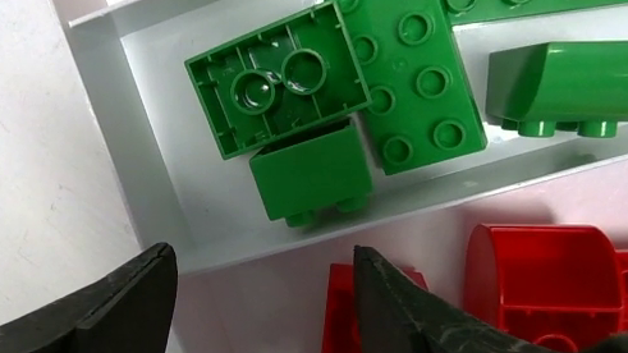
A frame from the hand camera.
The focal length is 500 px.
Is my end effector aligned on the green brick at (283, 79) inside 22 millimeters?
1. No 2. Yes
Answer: 1. No
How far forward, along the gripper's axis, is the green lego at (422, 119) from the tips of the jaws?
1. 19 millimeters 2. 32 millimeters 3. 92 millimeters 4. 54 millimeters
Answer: 2. 32 millimeters
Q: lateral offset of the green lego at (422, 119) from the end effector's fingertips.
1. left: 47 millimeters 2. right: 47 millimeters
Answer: 2. right: 47 millimeters
